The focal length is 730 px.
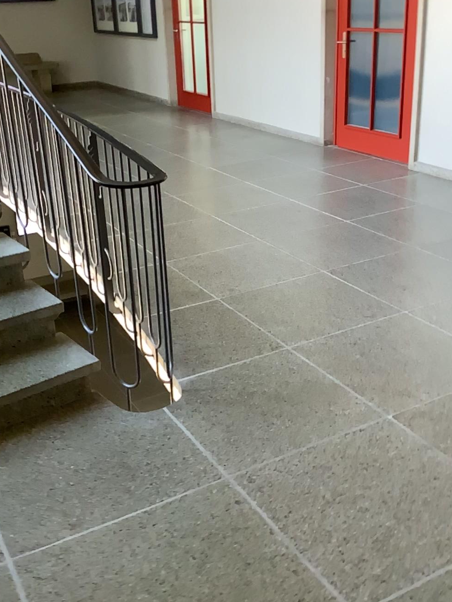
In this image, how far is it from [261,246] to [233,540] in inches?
101

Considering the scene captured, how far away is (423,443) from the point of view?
102 inches

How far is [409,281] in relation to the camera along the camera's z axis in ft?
13.0

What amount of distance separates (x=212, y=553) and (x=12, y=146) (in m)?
1.99

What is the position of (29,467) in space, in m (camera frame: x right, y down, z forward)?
(-0.67, 0.57, 2.55)

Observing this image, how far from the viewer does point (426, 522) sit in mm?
2227

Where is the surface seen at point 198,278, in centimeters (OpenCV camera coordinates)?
(-15, -13, 411)

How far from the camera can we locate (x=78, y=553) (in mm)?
2155

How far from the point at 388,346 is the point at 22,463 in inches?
64.2

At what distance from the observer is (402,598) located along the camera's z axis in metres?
1.96

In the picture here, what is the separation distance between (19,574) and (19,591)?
66 millimetres

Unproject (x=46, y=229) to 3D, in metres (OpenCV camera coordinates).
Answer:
(-0.76, -0.30, 3.09)

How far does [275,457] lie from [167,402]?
0.55 meters

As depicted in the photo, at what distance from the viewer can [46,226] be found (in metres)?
3.09

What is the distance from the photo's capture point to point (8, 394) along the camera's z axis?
278cm

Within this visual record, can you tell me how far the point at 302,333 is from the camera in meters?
3.43

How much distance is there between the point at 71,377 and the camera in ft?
9.60
